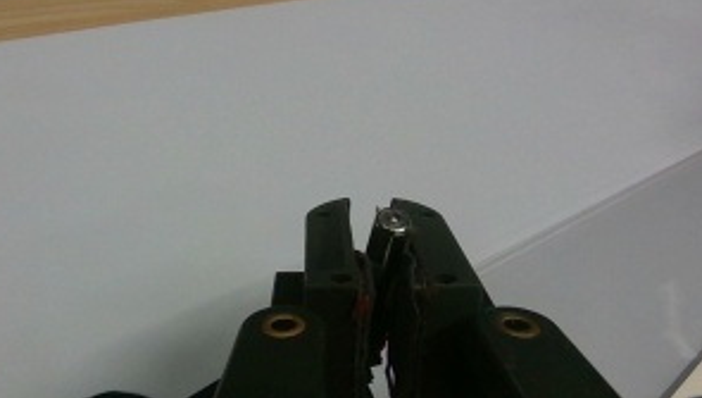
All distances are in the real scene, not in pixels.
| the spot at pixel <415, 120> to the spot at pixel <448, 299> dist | 16.1 cm |
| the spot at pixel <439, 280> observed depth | 7.9 cm |
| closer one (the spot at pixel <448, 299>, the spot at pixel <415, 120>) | The spot at pixel <448, 299> |
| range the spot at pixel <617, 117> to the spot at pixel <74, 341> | 25.7 cm |
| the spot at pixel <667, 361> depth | 16.2 cm |
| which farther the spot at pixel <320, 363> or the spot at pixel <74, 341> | The spot at pixel <74, 341> |
